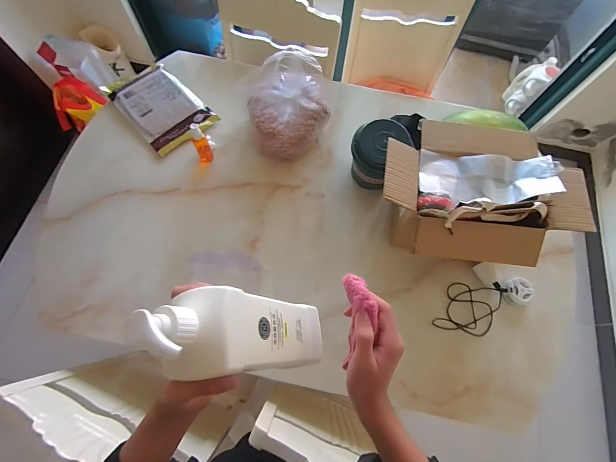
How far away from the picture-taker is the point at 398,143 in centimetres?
62.5

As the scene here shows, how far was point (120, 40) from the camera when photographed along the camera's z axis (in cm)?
167.5

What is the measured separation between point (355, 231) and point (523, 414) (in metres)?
0.532

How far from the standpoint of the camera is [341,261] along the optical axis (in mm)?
748

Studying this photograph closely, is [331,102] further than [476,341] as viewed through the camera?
Yes

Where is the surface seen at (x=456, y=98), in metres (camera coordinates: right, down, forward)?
(0.999, -0.892, 2.093)

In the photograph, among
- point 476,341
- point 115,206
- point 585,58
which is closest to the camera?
point 476,341

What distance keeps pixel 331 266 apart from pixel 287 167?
290mm

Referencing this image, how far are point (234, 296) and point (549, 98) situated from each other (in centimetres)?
200.2

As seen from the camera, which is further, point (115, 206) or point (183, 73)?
point (183, 73)

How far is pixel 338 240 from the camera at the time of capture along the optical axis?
769 millimetres

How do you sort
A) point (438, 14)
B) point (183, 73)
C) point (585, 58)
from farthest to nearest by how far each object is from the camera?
point (585, 58)
point (438, 14)
point (183, 73)

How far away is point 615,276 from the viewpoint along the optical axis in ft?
4.996

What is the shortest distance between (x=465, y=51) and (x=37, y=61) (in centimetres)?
261.2

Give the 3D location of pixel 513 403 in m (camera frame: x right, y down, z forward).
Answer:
(0.441, 0.370, 0.665)

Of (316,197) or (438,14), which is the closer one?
(316,197)

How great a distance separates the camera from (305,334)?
39.9 centimetres

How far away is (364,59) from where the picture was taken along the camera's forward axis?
1.165 meters

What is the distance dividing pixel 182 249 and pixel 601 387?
6.533 ft

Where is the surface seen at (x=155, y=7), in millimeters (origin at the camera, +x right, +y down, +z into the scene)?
(-813, -1190, 1645)

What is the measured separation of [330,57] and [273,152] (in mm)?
393

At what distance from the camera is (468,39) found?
7.104ft

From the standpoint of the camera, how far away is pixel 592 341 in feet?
5.140
